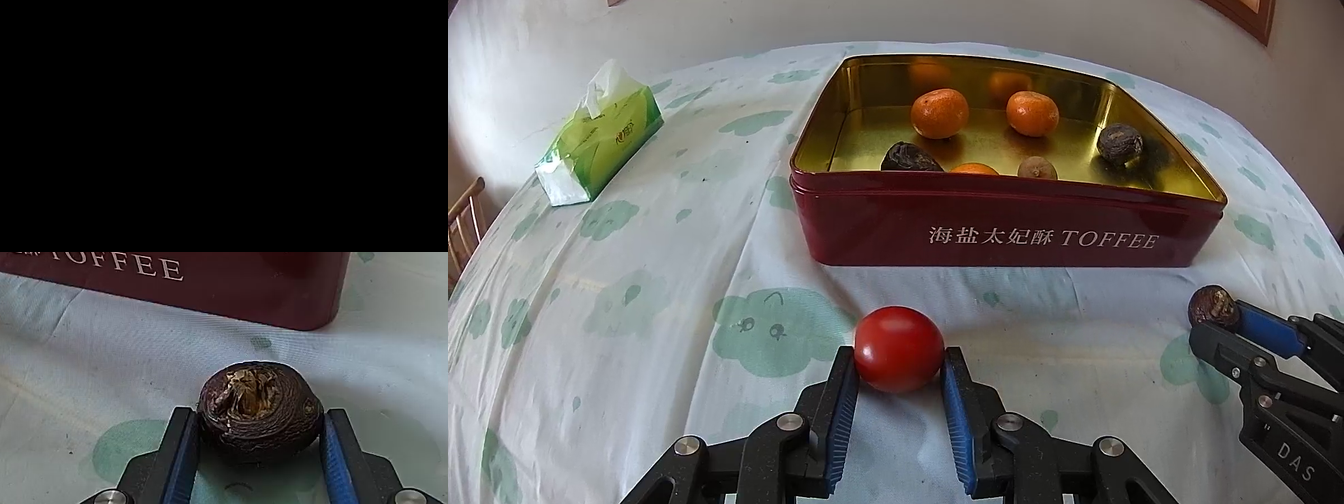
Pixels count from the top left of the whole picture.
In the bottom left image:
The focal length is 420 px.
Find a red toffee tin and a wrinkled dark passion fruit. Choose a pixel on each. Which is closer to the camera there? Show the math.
Red toffee tin: at (138, 262), depth ≈ 14.6 cm
Wrinkled dark passion fruit: at (260, 411), depth ≈ 11.3 cm
Comparison: 11.3 < 14.6
Answer: wrinkled dark passion fruit
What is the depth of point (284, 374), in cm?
12.0
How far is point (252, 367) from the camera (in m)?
0.121
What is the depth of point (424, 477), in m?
0.118
